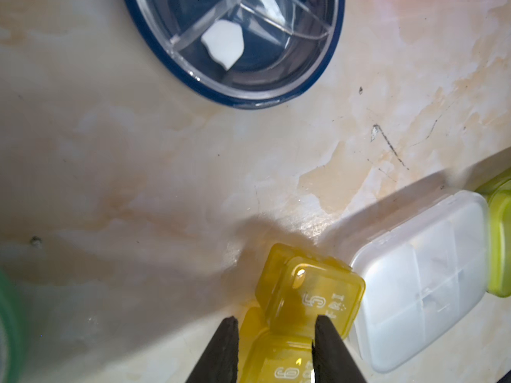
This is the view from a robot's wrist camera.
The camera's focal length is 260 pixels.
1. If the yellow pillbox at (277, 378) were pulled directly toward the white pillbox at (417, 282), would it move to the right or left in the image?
right
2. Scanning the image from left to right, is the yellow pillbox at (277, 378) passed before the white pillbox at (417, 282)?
yes
